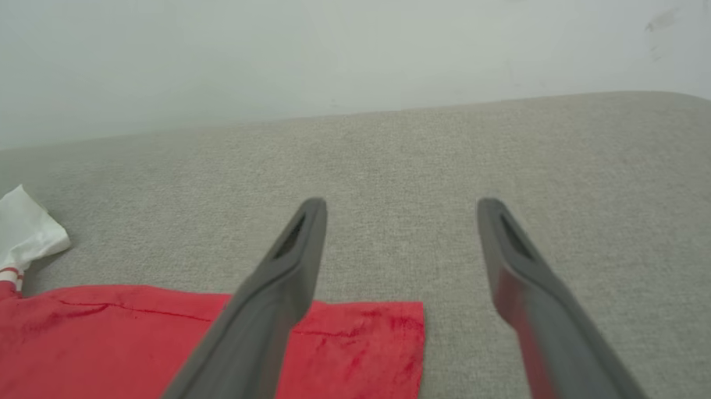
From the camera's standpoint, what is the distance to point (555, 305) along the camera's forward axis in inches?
2.75

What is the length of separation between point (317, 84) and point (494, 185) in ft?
1.25

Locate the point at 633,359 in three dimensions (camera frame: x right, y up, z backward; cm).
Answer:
(14.0, -8.1, -17.8)

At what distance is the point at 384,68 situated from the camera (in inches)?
21.88

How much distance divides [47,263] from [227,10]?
15.10 inches

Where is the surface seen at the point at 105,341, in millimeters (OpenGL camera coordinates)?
(-146, -83, -240)

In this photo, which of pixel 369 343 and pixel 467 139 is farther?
pixel 467 139

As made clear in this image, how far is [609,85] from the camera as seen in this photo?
52.3 centimetres

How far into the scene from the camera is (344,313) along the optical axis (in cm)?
21.3

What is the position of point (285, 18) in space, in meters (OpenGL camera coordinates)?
(-0.096, 0.250, -0.529)

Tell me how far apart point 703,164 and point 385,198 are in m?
0.26

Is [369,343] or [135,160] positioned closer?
[369,343]

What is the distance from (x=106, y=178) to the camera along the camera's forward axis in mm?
401

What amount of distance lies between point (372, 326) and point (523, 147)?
0.687 ft

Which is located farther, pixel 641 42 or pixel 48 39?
pixel 48 39

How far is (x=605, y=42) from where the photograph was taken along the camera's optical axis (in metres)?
0.49

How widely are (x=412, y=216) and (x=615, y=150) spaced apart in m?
0.19

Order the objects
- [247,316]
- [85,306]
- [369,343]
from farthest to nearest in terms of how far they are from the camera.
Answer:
1. [85,306]
2. [369,343]
3. [247,316]

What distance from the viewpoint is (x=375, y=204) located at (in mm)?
291

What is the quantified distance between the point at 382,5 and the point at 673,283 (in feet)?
1.50

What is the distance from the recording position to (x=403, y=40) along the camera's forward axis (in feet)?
1.73

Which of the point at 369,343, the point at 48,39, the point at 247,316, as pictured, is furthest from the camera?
the point at 48,39

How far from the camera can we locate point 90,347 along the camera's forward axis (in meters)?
0.24
